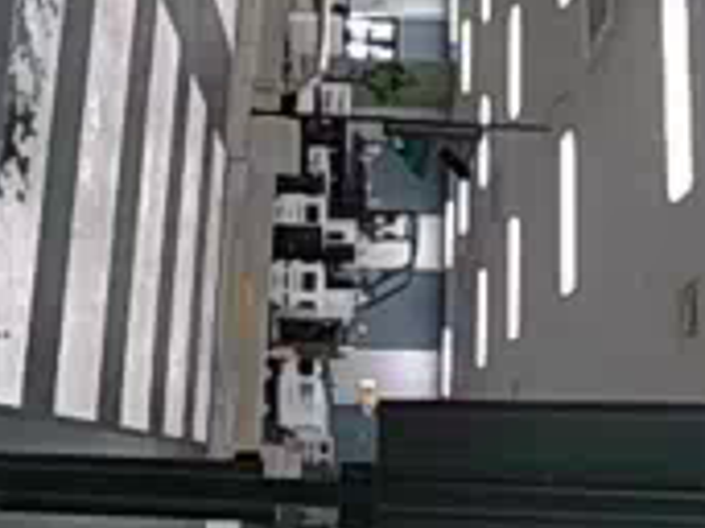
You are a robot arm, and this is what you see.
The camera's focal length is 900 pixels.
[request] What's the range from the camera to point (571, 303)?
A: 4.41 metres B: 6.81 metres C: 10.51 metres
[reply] B
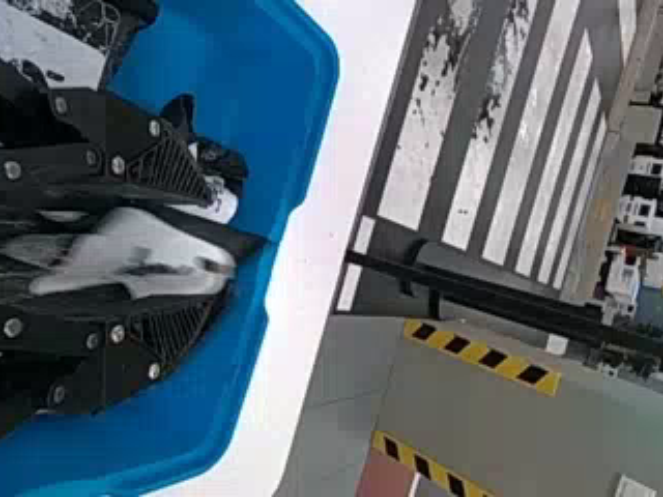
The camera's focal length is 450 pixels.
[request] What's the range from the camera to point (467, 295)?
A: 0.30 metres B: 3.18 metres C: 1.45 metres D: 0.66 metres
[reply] C
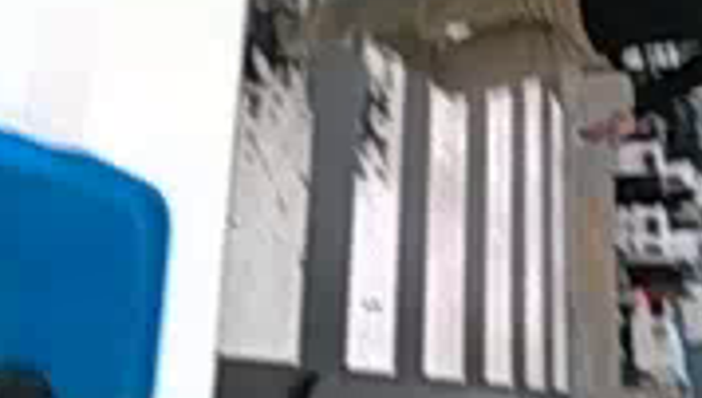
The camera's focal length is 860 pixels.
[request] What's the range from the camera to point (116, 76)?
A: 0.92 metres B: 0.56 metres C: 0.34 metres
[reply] B
